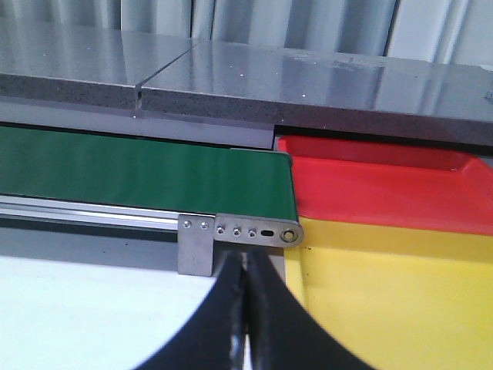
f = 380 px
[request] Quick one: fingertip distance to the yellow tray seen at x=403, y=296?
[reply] Around 296mm.
